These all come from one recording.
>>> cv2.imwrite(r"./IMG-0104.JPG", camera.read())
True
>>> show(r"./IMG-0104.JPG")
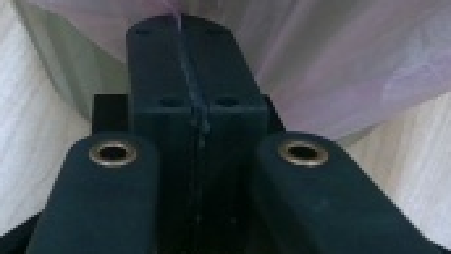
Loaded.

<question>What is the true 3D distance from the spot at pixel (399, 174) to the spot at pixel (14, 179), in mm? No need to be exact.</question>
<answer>Around 132mm</answer>
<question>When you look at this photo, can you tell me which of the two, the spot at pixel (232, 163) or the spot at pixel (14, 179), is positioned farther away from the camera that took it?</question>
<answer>The spot at pixel (14, 179)</answer>
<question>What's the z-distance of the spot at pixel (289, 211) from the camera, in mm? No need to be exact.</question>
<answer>Around 71mm</answer>
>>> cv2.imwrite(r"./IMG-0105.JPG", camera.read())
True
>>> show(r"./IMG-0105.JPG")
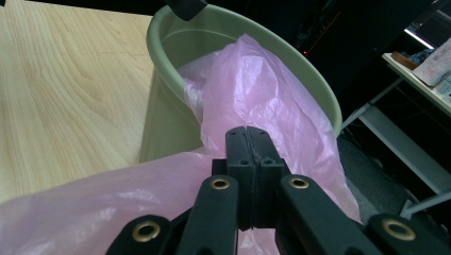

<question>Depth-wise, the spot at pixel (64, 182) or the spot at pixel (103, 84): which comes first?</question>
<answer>The spot at pixel (64, 182)</answer>
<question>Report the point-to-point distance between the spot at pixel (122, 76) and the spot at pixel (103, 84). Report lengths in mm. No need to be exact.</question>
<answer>Around 41mm</answer>
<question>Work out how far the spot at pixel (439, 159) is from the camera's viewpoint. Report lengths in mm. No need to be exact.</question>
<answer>Around 1586mm</answer>
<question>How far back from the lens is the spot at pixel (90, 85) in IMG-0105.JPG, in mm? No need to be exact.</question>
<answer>Around 378mm</answer>
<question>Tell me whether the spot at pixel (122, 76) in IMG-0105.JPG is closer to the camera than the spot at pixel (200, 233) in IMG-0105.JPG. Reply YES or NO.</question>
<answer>NO</answer>
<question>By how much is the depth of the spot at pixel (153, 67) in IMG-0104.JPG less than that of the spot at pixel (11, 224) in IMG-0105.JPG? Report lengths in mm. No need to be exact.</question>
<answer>126mm</answer>
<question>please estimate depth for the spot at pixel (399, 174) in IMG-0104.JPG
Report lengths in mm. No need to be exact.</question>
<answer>Around 209mm</answer>
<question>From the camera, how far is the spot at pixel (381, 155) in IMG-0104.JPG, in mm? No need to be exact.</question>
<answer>Around 211mm</answer>
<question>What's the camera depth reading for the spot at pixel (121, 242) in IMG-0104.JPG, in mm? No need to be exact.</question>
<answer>Around 60mm</answer>
